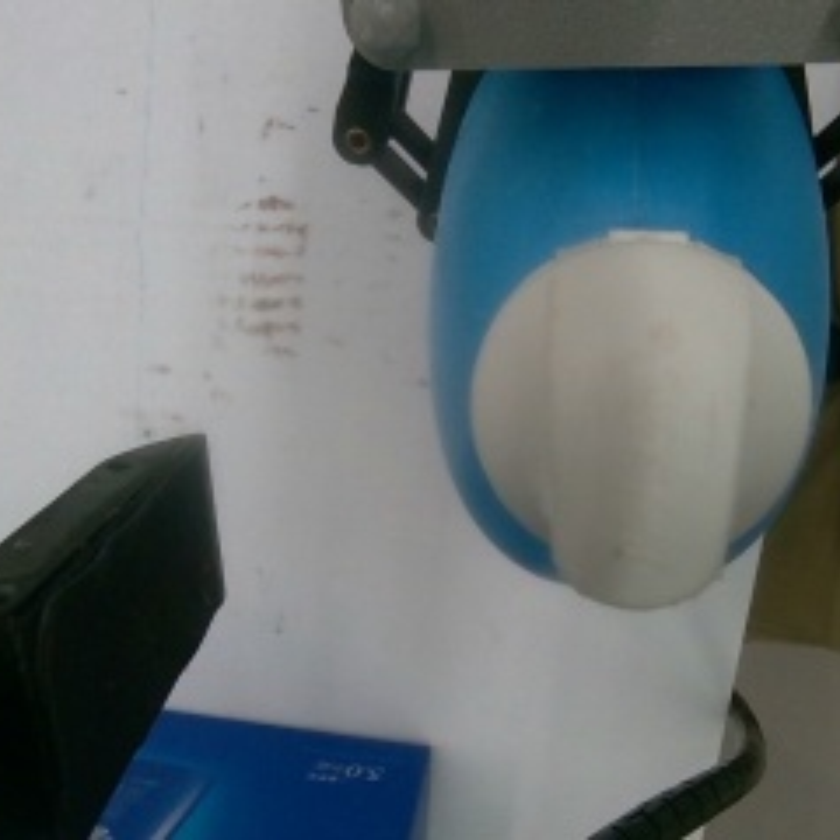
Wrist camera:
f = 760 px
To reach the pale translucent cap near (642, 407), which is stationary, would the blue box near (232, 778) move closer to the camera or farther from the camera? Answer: closer
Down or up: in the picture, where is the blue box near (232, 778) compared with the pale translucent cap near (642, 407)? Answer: down
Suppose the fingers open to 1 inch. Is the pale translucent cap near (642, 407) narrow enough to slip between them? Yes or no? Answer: no
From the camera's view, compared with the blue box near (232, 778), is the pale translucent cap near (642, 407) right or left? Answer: right
